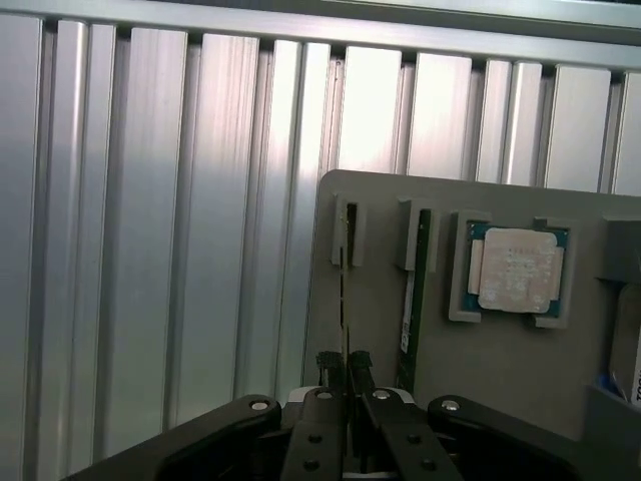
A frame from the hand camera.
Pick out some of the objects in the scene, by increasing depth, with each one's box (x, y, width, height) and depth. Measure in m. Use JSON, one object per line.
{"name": "CPU processor chip", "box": [468, 227, 96, 87], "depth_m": 0.203}
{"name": "gray plastic tray", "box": [304, 171, 337, 268], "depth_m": 0.218}

